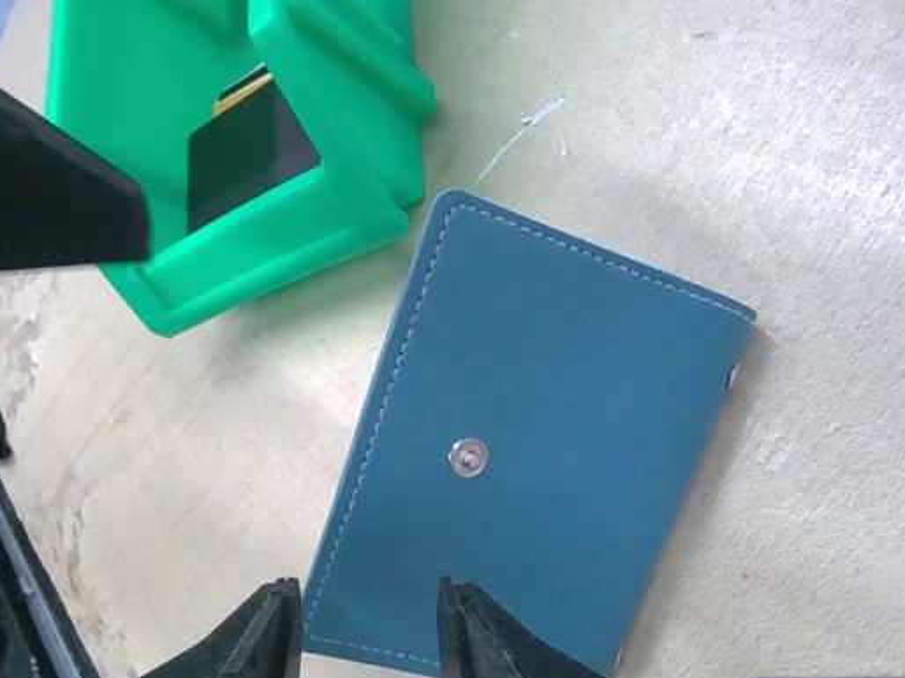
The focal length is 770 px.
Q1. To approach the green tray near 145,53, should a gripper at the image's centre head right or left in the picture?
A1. left

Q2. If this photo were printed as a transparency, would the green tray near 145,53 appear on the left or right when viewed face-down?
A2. right

